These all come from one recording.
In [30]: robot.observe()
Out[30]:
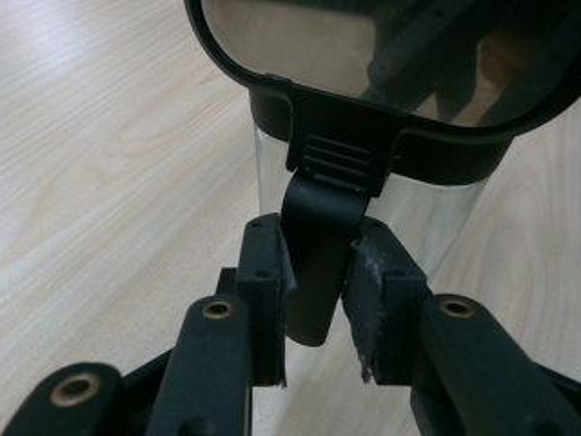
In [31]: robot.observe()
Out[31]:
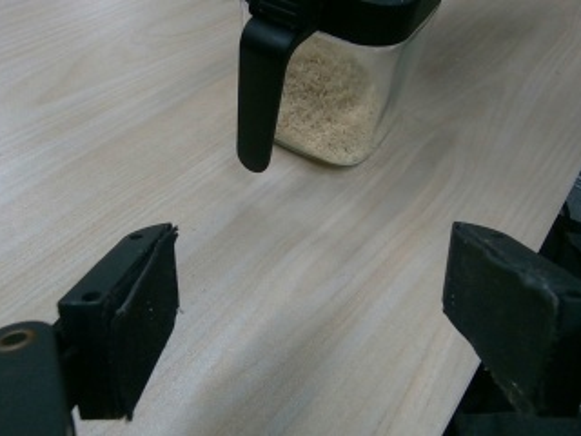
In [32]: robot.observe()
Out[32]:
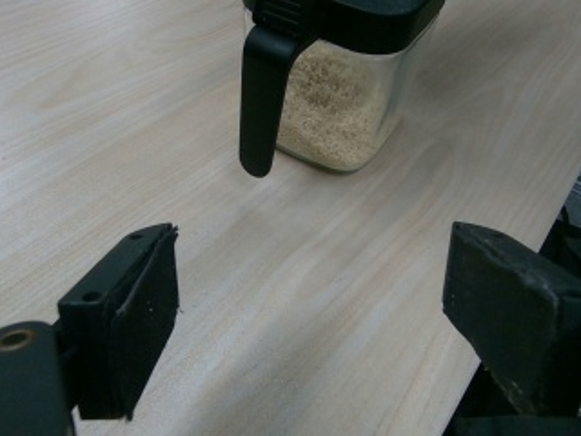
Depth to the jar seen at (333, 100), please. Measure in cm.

roughly 17.0 cm

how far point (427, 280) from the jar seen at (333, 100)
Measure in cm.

roughly 8.6 cm

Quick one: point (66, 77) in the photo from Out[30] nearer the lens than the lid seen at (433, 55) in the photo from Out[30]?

no

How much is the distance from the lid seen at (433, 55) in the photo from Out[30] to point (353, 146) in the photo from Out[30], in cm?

roughly 2.1 cm

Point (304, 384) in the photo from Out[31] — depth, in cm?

roughly 13.4 cm

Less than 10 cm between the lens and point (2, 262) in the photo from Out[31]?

no

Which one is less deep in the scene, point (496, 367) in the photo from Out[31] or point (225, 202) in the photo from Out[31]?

point (496, 367) in the photo from Out[31]

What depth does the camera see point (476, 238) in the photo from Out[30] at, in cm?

roughly 17.6 cm

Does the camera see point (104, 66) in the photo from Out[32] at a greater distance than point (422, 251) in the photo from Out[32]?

yes

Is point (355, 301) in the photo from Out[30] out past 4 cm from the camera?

yes

